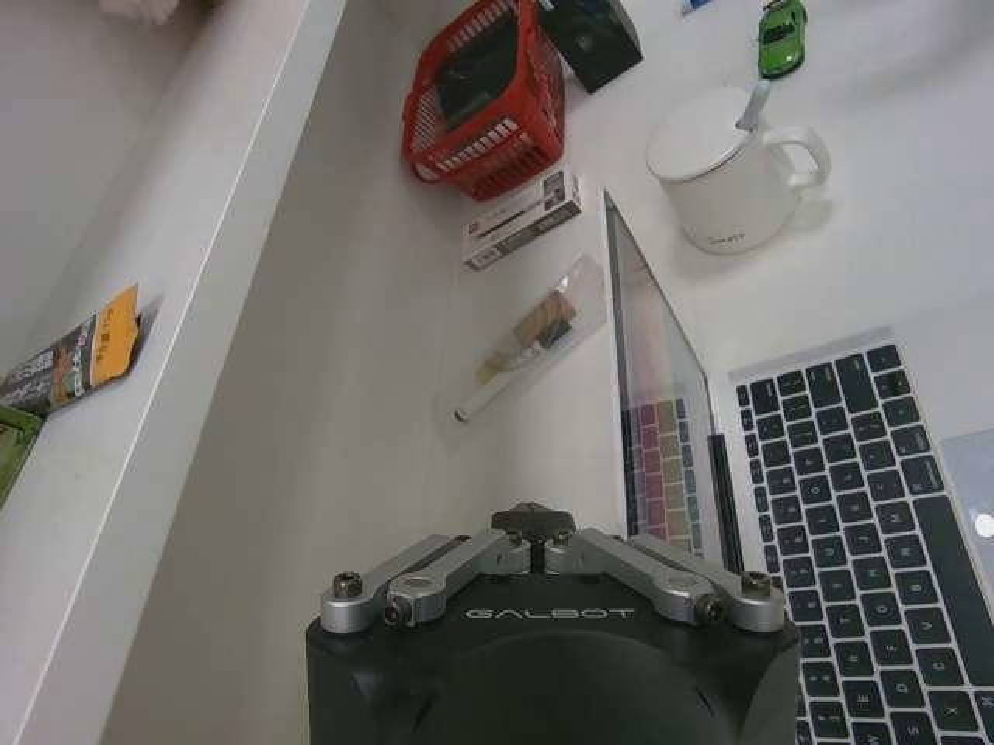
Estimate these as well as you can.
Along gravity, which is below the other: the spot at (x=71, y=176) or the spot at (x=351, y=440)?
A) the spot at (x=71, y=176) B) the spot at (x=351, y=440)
B
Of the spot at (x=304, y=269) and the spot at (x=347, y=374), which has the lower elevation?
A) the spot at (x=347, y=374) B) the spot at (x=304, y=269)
A
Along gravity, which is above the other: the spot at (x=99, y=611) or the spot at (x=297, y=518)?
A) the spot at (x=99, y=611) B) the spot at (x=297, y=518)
A
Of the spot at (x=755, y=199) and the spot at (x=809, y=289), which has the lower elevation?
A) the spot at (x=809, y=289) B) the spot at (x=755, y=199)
A
